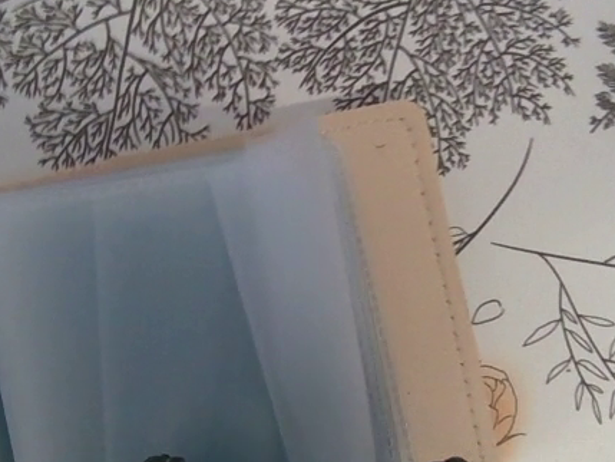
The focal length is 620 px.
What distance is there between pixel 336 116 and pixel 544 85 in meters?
0.04

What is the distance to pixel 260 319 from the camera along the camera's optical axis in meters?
0.10

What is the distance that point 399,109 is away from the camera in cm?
11.8

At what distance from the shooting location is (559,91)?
12.7 cm

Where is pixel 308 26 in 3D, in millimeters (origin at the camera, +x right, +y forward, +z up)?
(0, 121, 39)

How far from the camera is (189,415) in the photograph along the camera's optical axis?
0.10 meters

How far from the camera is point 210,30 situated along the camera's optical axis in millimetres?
119

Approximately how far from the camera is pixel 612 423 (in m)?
0.12

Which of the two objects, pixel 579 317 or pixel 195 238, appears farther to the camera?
pixel 579 317

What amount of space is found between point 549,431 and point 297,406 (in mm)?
55

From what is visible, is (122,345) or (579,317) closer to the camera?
(122,345)

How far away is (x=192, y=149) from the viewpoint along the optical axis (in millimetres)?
117

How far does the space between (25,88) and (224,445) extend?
2.88 inches

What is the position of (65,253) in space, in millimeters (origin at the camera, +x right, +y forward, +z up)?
(-39, 98, -4)

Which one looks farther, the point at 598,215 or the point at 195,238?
the point at 598,215

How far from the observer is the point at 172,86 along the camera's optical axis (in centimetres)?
11.7

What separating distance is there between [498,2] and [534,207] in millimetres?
42

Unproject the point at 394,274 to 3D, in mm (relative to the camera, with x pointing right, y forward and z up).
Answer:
(16, 116, -8)

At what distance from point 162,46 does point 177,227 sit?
0.125 ft

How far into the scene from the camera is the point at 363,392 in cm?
10.3
